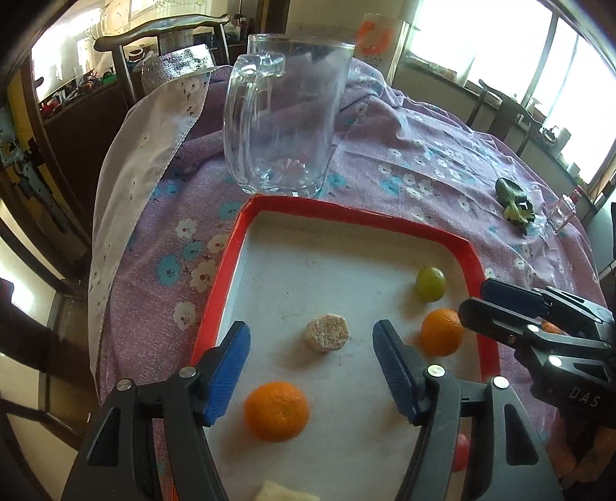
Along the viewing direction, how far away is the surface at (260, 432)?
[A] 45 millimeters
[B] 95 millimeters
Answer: B
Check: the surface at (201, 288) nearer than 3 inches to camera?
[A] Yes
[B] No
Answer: B
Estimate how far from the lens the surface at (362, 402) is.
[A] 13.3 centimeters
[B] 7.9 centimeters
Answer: A
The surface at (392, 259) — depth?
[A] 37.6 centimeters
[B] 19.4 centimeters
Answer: B
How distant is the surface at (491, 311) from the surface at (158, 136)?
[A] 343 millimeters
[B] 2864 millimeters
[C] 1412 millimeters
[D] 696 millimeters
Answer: A
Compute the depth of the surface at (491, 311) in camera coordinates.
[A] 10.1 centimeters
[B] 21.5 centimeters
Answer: A
